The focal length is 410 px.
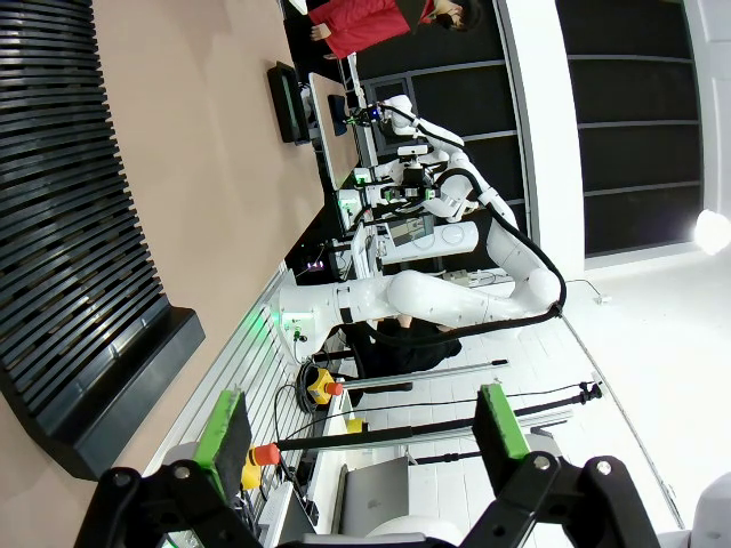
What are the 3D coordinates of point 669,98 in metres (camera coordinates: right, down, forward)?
(3.878, -2.308, 3.873)

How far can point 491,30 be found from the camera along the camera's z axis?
385.3 centimetres

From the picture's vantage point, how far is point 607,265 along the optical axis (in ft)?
16.056

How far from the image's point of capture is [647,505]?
6.417 ft

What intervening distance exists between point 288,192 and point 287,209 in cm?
5.1

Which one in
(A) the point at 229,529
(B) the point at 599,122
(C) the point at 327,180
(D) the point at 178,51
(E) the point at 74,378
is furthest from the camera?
(B) the point at 599,122

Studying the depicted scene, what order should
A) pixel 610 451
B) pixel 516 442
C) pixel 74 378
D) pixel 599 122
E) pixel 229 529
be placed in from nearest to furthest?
1. pixel 229 529
2. pixel 516 442
3. pixel 74 378
4. pixel 610 451
5. pixel 599 122

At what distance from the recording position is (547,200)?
4.528 meters

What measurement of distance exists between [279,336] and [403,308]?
313 mm

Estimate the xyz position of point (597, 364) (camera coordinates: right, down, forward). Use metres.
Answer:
(2.154, 0.782, 3.361)

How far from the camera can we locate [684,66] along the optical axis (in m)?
3.628

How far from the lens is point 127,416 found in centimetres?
23.4

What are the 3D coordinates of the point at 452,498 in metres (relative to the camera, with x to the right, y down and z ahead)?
(0.604, 1.500, 2.535)

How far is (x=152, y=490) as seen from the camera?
86mm

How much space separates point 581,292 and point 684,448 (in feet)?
8.404

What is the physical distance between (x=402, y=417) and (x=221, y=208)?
10.618ft

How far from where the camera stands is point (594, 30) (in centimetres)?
366.8

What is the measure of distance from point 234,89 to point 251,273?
300 millimetres

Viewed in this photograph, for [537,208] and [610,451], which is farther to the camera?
[537,208]

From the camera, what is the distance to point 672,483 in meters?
2.008

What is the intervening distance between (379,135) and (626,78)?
3.180 metres

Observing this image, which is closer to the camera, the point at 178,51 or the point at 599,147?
the point at 178,51

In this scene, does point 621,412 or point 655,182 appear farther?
point 655,182
